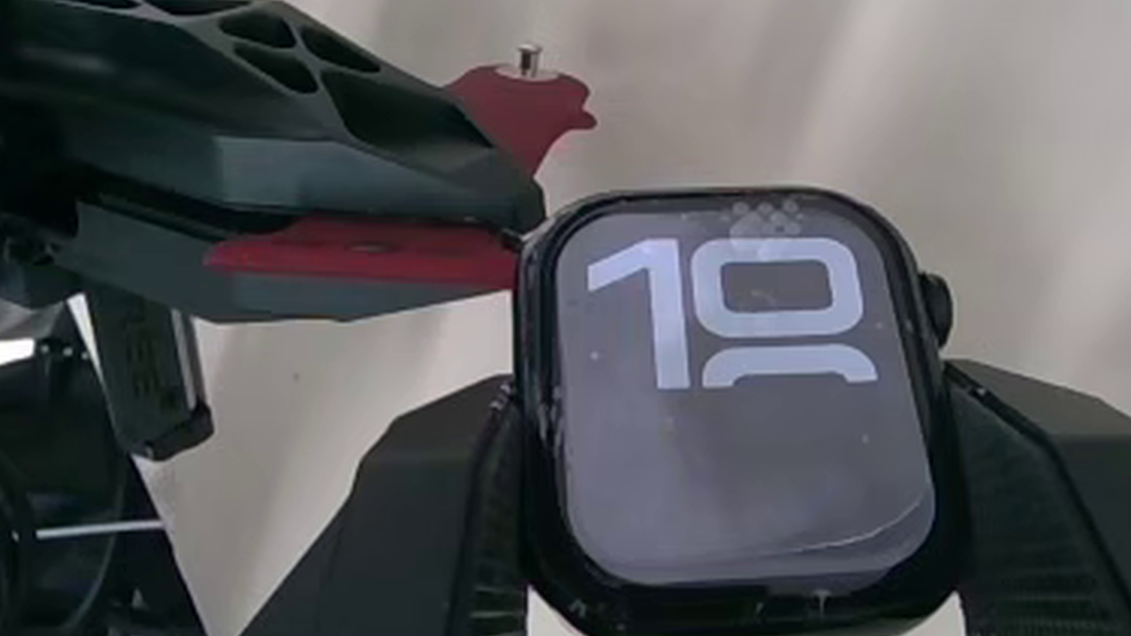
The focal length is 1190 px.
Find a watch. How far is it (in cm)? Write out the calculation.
Location: (746, 420)
Opposite edges: (526, 427), (948, 406)
Size in the image = sqrt((948 - 526)**2 + (427 - 406)**2) = 423 px
Real size ~ 3.3 cm
Distance = focal length * real size / size in the image = 1190 * 3.3 / 423 = 9.3 cm
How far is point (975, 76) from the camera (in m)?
0.14
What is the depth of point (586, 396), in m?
0.09
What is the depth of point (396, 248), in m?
0.13
